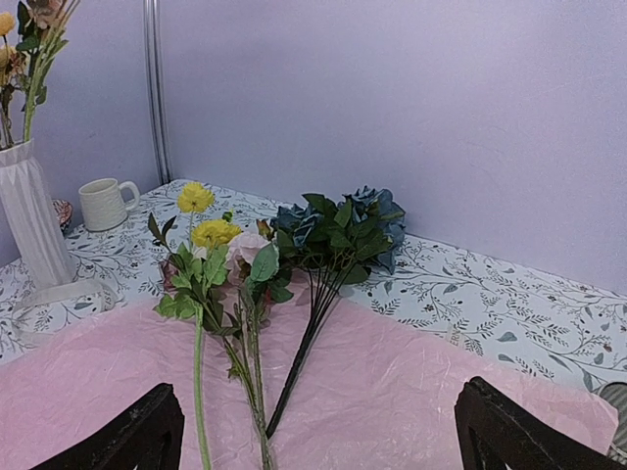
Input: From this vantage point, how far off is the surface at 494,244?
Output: ~20.7 in.
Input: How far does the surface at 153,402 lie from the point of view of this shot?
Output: ~3.1 in.
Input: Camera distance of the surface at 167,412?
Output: ~3.4 in.
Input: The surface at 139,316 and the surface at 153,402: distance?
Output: ~14.6 in.
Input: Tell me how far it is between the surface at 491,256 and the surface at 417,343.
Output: ~11.3 in.
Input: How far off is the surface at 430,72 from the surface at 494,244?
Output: ~12.1 in.
